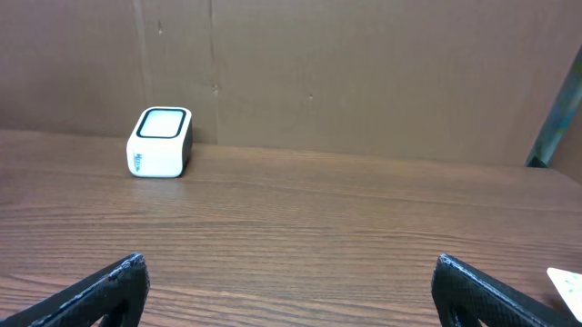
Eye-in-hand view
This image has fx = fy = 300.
**Question:** Any idea how far the point at 25,74 is from the point at 366,221, in centimeters? Answer in JSON.
**Answer:** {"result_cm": 73.5}

**Question:** I need the actual distance from the point at 305,103 to the point at 224,21, not the on-screen one. [centimeters] Answer in JSON.
**Answer:** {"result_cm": 21.5}

**Question:** From the camera's viewpoint, is the point at 314,163 closer in than the point at 366,221? Answer in JSON.
**Answer:** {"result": false}

